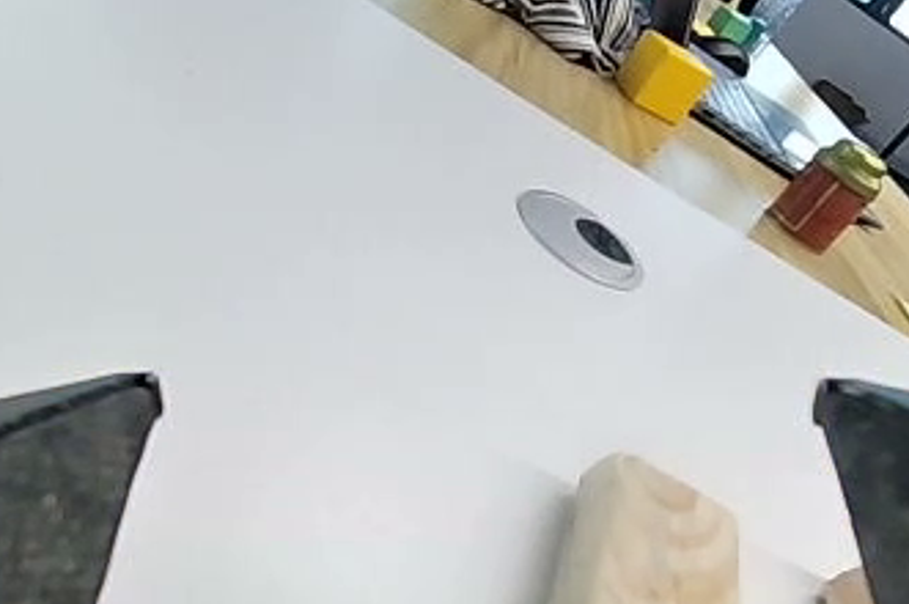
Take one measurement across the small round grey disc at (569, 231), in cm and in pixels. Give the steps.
Real size ≈ 5.7 cm
Edge pixels: (520, 195), (639, 284)
Apparent size = √((639 − 520)² + (284 − 195)²) = 149 px
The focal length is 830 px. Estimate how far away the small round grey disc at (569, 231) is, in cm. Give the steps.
Distance = focal length × real size ÷ apparent size = 830 × 5.7 ÷ 149 = 31.8 cm
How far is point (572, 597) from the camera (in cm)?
15.3
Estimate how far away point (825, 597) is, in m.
0.221
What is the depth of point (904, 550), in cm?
8.0
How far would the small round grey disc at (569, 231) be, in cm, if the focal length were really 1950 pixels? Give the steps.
Distance = focal length × real size ÷ apparent size = 1950 × 5.7 ÷ 149 = 74.6 cm
